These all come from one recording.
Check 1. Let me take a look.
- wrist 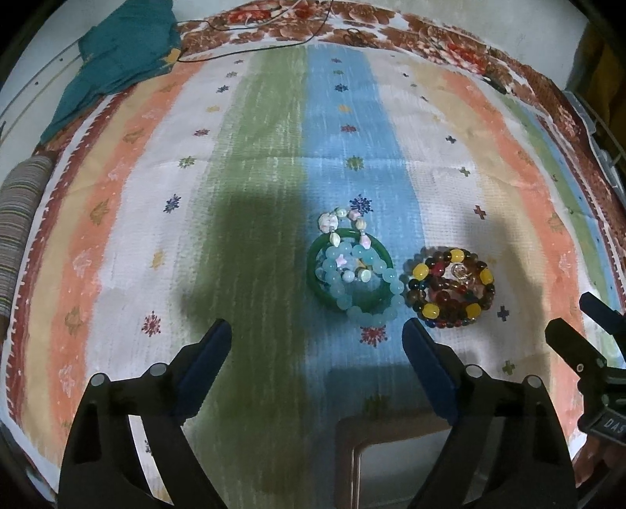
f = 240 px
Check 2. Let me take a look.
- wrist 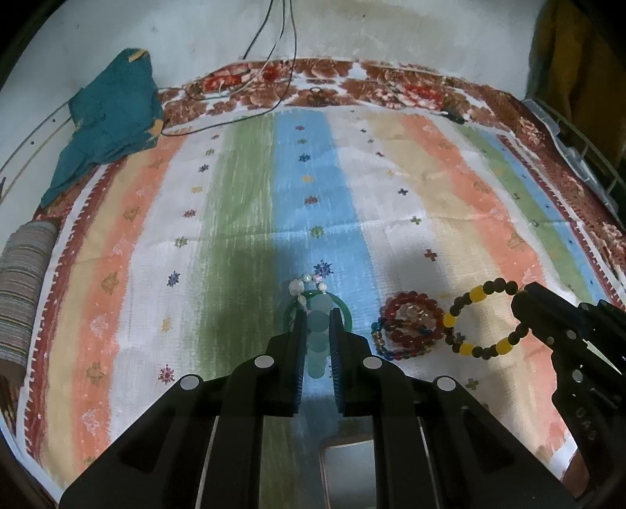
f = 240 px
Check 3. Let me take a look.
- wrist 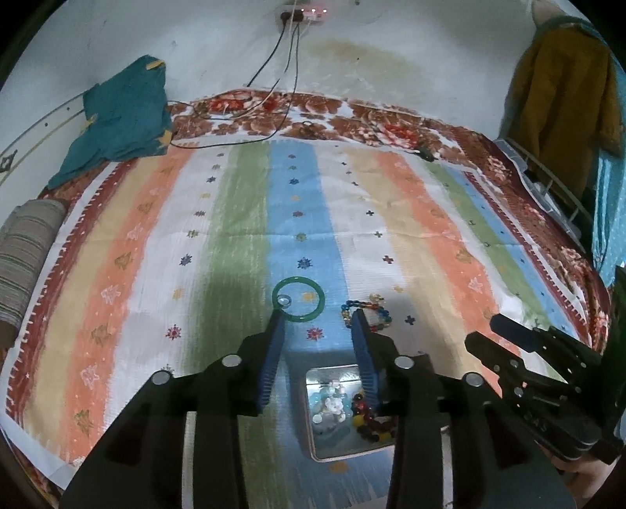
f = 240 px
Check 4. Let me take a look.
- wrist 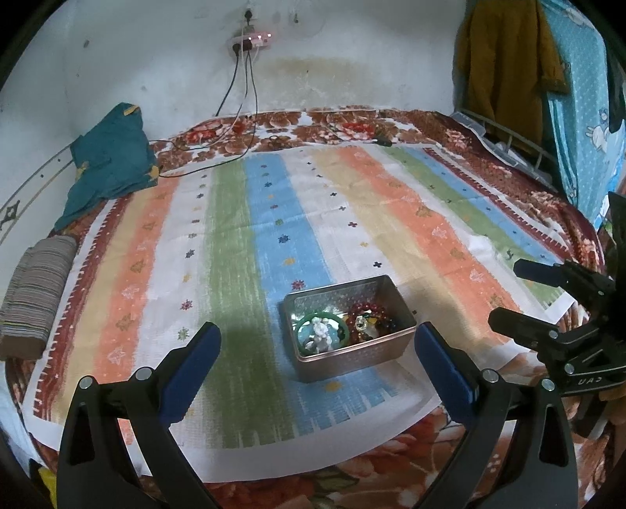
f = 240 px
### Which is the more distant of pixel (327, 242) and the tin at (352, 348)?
pixel (327, 242)

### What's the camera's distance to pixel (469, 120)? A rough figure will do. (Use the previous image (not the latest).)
36 inches

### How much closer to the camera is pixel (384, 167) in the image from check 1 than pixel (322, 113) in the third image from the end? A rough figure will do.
11 inches

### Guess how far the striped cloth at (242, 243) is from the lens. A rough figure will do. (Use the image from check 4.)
18 inches

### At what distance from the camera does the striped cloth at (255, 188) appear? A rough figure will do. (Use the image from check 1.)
9 inches

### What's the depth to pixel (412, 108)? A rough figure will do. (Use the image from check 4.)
42 inches

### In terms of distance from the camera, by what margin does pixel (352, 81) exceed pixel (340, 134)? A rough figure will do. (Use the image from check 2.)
6 inches

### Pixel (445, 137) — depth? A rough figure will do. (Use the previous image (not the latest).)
34 inches

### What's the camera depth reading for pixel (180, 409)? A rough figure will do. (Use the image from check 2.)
2 inches

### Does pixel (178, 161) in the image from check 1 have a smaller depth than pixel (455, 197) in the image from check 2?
yep

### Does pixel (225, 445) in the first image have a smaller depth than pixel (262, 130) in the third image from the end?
yep

